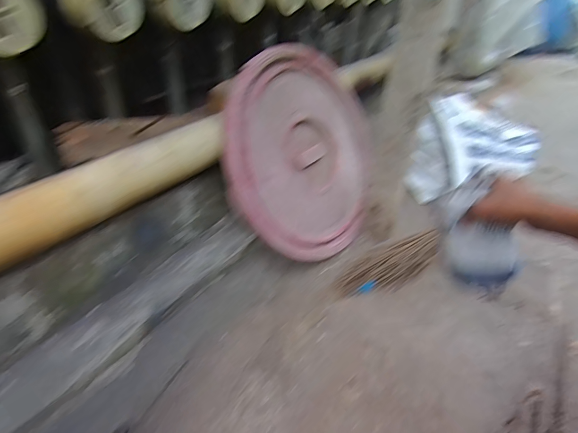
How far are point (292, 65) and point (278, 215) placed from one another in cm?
33.6

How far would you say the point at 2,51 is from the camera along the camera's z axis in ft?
1.293

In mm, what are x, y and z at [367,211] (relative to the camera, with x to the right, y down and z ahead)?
(191, -12, 843)

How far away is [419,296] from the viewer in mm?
732

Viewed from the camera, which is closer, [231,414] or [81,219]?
[81,219]

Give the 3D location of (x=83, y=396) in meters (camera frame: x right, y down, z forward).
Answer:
(-0.289, 0.254, 0.488)

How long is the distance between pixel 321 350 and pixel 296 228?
24.4 centimetres

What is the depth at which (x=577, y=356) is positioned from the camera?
63.7cm

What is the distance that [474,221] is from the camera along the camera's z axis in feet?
1.684

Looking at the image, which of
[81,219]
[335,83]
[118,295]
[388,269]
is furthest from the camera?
[335,83]

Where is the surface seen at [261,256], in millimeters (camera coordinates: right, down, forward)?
(-57, 84, 734)

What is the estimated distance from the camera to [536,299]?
2.419ft

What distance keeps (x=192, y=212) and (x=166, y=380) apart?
28.9 centimetres

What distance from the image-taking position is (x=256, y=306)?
2.234 feet

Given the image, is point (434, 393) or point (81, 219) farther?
point (434, 393)

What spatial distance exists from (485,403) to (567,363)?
19.1 cm

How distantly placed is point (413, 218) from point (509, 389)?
48.5cm

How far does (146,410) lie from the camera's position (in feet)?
1.706

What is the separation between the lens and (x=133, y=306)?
562 mm

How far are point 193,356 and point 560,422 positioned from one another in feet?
1.925

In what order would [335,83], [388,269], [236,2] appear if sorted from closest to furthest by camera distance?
[236,2], [388,269], [335,83]

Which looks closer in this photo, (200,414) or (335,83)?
(200,414)

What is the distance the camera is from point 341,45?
1195 millimetres
